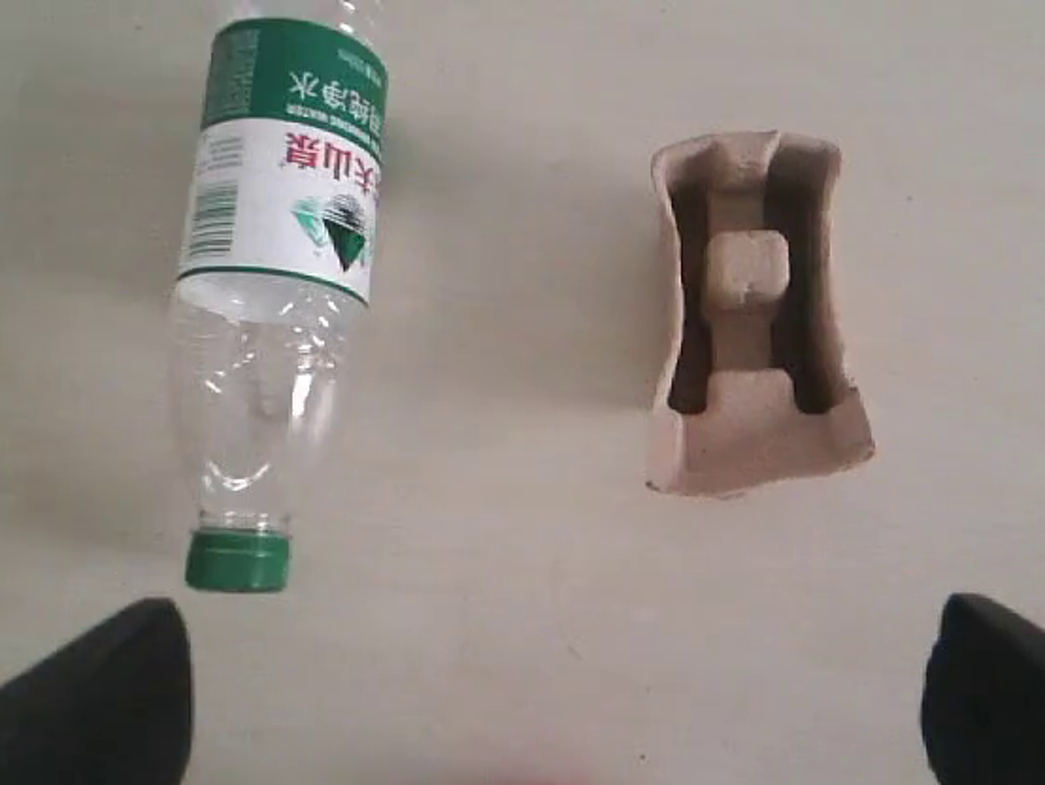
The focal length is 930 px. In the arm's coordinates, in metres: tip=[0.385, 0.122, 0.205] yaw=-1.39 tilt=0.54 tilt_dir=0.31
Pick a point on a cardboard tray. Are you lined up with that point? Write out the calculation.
Cardboard tray: at (749, 321)
Going straight down, the gripper lands at: (597, 612)
Offset right in the picture ≈ 0.050 m
Offset up in the picture ≈ 0.097 m
Picture right, in the arm's axes = (cos(yaw), sin(yaw)) = (cos(-1.39), sin(-1.39)) = (0.180, -0.984)
Picture up, in the arm's axes = (-sin(yaw), cos(yaw)) = (0.984, 0.180)
Move = offset right · picture right + offset up · picture up = 0.050 · (0.180, -0.984) + 0.097 · (0.984, 0.180) = (0.104, -0.032) m
New position = tip + move = (0.385, 0.122) + (0.104, -0.032) = (0.489, 0.090) m
Length of the move = √(0.104² + (-0.032)²) = 0.109 m
Lined up (within 0.02 m)? 0.109 ≥ 0.02, so no
